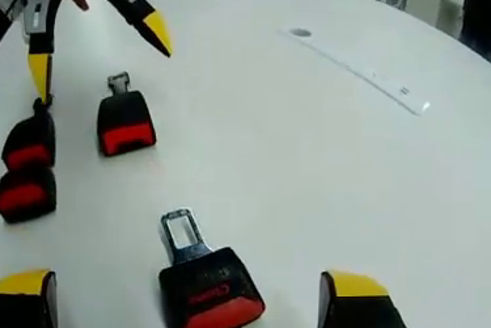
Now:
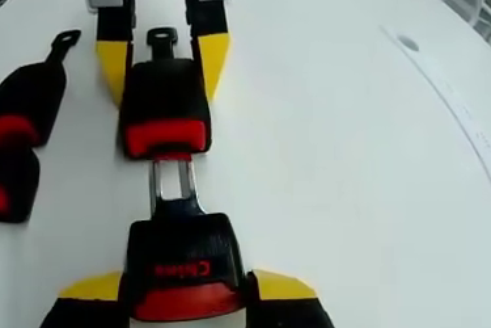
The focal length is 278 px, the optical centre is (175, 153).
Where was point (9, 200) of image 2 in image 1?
[44, 192]
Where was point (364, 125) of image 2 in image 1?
[265, 98]
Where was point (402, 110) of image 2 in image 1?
[297, 80]
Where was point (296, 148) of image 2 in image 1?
[217, 124]
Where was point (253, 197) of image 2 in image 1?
[195, 156]
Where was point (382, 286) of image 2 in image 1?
[307, 182]
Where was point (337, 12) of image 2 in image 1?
[238, 31]
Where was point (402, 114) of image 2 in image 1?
[297, 83]
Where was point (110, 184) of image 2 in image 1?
[105, 174]
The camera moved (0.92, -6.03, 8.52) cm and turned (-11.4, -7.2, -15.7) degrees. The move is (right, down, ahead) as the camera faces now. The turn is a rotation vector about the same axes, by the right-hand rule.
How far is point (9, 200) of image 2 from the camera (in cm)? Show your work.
Same point in image 1: (44, 192)
Lens distortion: too large to triangulate
Depth by eye ≈ 12.6 cm
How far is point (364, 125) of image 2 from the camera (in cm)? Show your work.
Same point in image 1: (265, 98)
Lens distortion: too large to triangulate
Depth by eye ≈ 17.9 cm
